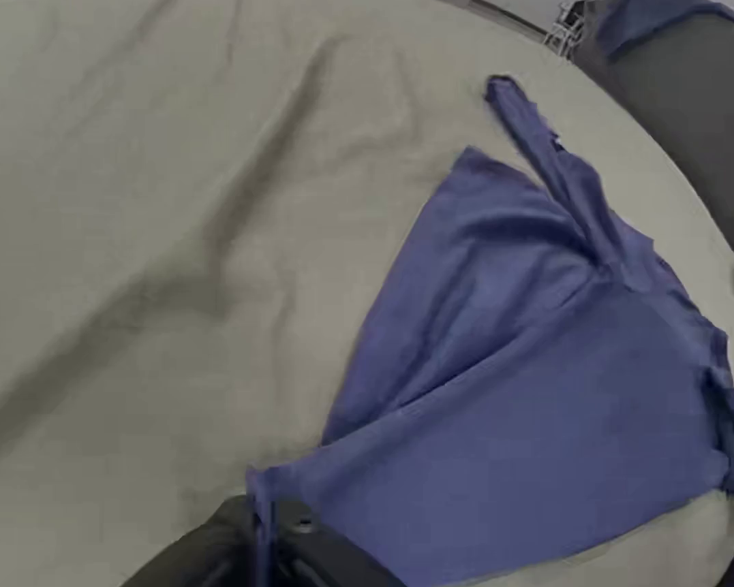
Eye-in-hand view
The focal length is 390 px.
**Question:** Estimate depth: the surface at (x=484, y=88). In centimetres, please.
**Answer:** Approximately 46.6cm.

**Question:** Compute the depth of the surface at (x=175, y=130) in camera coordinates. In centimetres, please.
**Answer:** Somewhere near 23.8cm.

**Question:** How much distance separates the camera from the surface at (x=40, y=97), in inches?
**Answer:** About 9.1in.

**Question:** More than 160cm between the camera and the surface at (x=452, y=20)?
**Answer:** No

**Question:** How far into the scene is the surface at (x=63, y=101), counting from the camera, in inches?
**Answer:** Around 9.2in.

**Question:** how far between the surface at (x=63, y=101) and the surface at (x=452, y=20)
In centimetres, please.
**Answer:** That's roughly 79.1cm.

